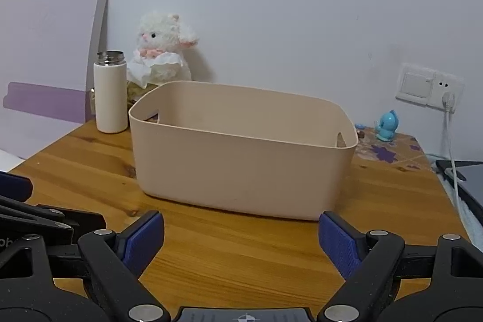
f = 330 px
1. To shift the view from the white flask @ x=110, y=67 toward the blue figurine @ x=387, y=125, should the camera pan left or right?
right
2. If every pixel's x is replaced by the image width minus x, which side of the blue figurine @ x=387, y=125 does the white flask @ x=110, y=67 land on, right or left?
right
